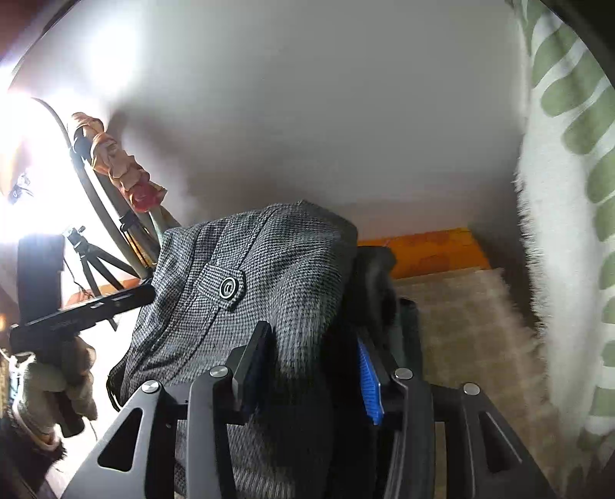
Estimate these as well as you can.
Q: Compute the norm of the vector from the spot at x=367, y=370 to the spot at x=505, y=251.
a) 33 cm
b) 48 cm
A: a
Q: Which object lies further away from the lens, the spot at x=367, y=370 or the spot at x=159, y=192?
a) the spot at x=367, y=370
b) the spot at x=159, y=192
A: b
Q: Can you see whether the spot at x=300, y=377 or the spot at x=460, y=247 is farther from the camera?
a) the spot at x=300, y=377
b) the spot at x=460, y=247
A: b
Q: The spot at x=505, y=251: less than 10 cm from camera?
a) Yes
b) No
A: b
